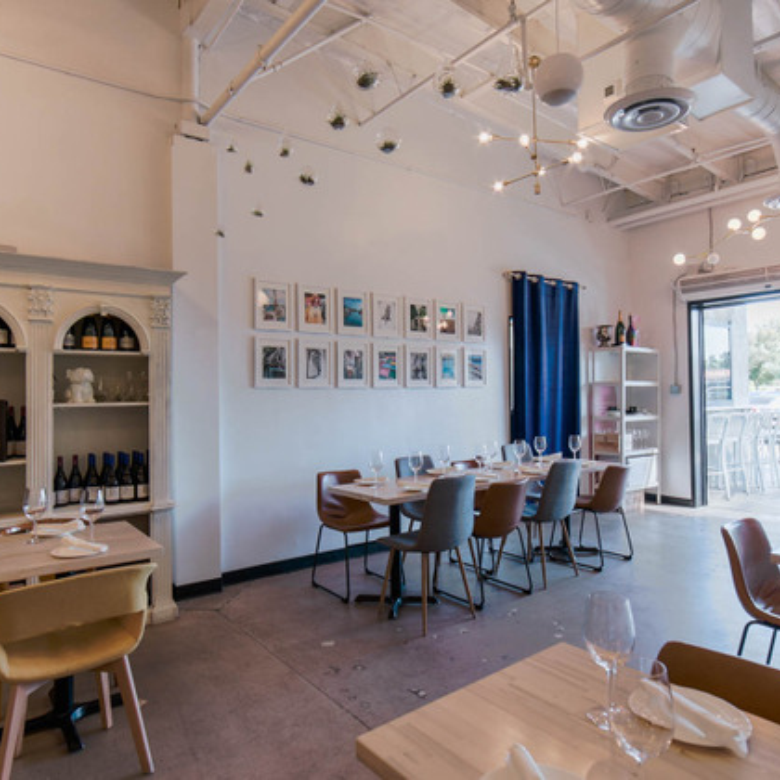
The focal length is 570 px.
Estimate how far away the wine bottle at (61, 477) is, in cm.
375.6
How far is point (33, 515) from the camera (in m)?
2.754
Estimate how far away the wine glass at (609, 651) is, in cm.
114.7
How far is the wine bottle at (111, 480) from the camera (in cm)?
387.9
